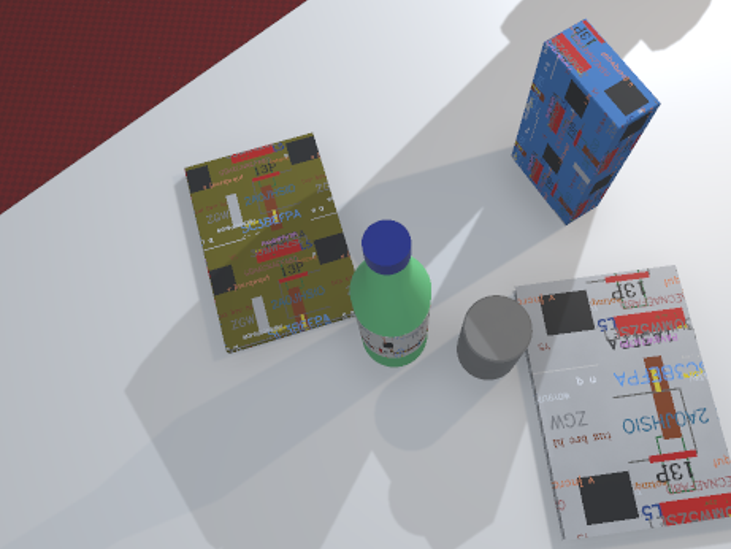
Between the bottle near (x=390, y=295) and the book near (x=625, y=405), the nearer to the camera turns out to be the bottle.
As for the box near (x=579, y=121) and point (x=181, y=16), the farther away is point (x=181, y=16).
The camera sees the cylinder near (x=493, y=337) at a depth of 54 centimetres.
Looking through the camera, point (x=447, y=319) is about 63 centimetres away.
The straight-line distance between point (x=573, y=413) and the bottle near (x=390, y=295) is 23 centimetres.
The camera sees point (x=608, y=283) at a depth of 62 centimetres.
